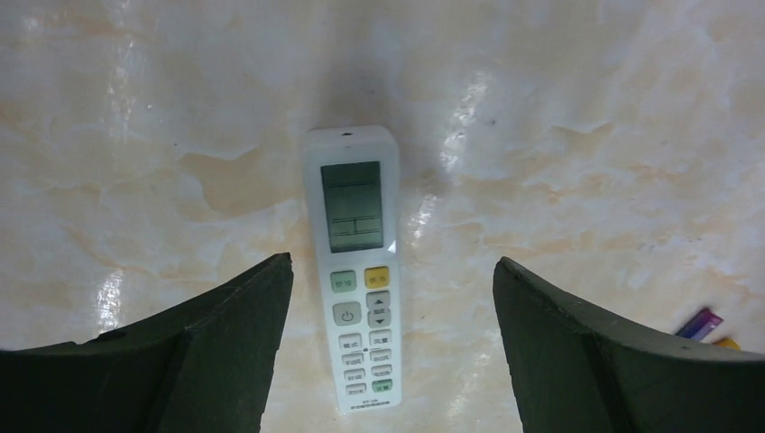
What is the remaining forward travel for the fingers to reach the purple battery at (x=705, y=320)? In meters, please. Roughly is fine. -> 0.02 meters
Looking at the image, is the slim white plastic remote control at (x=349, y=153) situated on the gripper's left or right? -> left
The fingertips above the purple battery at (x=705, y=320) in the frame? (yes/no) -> yes
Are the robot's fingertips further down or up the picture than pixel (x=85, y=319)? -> up
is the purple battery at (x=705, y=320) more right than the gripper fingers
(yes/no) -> yes
